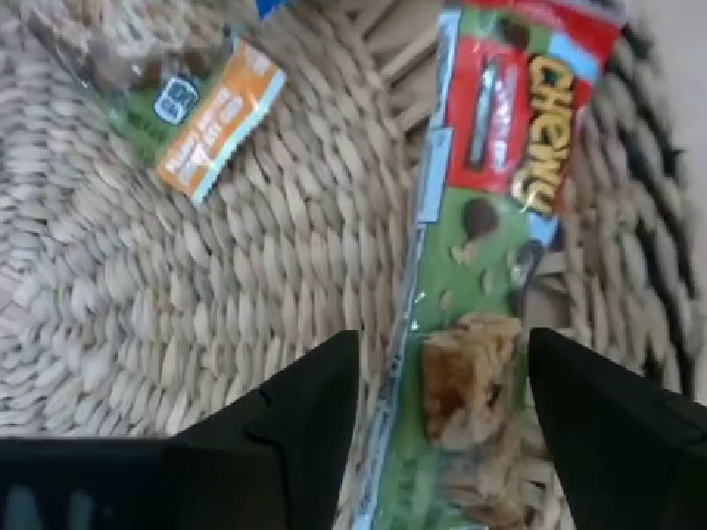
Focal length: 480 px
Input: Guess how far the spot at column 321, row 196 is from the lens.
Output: Measured from the camera, the spot at column 321, row 196 is 4.7 inches away.
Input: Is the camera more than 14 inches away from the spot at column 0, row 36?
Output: No.
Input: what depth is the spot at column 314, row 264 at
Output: From the lens, the spot at column 314, row 264 is about 4.8 inches away.
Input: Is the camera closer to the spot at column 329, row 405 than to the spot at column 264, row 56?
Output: Yes.
